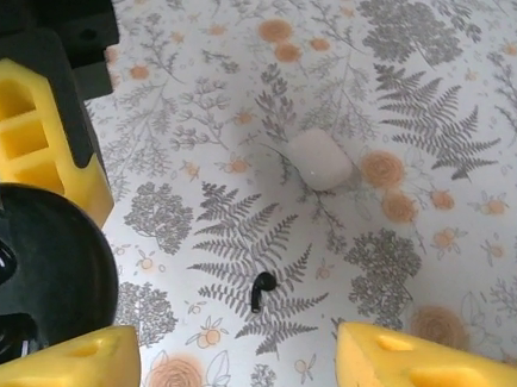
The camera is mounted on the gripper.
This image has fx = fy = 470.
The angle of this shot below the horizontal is 58 degrees.
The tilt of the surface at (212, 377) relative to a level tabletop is 0 degrees.
